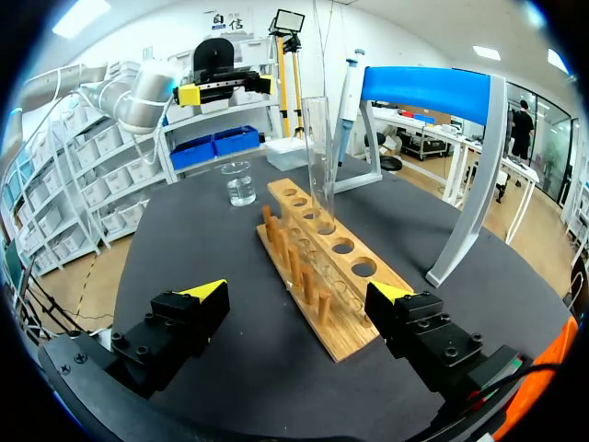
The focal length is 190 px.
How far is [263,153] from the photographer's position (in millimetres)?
2175

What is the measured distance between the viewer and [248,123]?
2.078 metres

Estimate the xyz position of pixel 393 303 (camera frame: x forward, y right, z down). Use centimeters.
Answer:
(7.2, 4.2, 3.9)

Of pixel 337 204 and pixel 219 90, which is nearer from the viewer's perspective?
pixel 219 90

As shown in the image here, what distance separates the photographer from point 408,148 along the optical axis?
8.879 feet

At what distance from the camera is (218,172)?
2.020 ft

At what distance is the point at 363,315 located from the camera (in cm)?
17.8

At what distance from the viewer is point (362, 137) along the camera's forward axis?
2753 mm

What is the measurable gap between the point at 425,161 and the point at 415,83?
3.185 m

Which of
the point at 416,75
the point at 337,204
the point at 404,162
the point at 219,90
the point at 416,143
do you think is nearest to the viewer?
the point at 416,75

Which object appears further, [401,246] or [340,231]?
[401,246]

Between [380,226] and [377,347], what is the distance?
0.688 feet

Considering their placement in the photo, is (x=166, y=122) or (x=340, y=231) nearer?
(x=340, y=231)

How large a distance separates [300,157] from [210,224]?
32.5cm

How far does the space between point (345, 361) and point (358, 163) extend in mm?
530

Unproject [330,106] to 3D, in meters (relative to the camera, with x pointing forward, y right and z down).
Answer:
(2.365, 0.449, -1.498)

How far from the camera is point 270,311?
0.208 m

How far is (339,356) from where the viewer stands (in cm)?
14.5

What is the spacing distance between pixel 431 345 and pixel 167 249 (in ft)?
1.308

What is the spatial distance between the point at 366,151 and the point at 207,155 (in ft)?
6.198

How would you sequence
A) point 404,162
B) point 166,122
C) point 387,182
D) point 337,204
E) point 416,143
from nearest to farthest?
point 337,204
point 387,182
point 166,122
point 404,162
point 416,143

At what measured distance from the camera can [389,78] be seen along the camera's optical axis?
0.224 meters

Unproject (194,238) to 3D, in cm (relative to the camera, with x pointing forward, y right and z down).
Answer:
(33.3, -19.8, 4.4)
